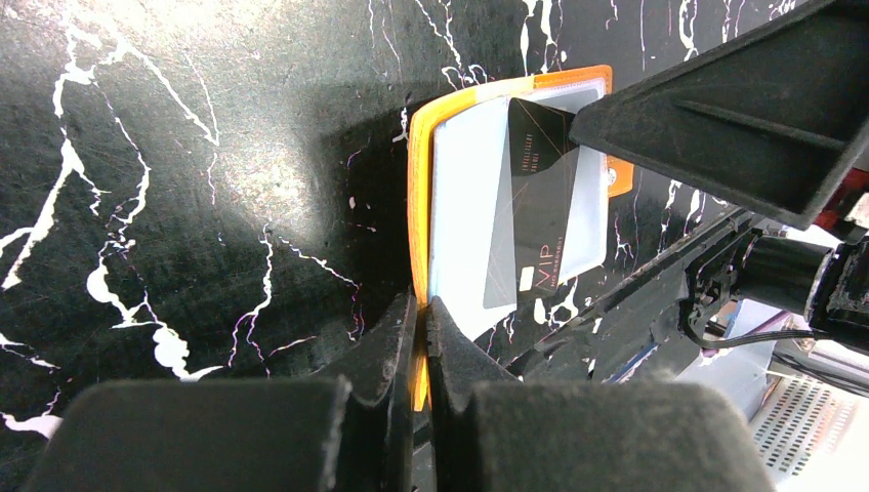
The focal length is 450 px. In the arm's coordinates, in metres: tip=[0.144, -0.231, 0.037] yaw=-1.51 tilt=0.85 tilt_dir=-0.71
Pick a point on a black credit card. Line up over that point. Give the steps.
Black credit card: at (544, 153)
Spot straight below the gripper: (379, 281)
Offset right in the image ≈ 0.068 m
Offset up in the image ≈ 0.046 m
Image right, in the arm's axes = (cos(yaw), sin(yaw)) = (cos(-1.51), sin(-1.51)) = (0.061, -0.998)
Image up, in the arm's axes = (-sin(yaw), cos(yaw)) = (0.998, 0.061)
Move = offset right × image right + offset up × image up = 0.068 × (0.061, -0.998) + 0.046 × (0.998, 0.061) = (0.050, -0.065) m
Target = tip + move = (0.144, -0.231) + (0.050, -0.065) = (0.194, -0.296) m
Length of the move = √(0.050² + (-0.065)²) = 0.082 m
Lined up before moving (within 0.02 m)? 0.082 ≥ 0.02, so no
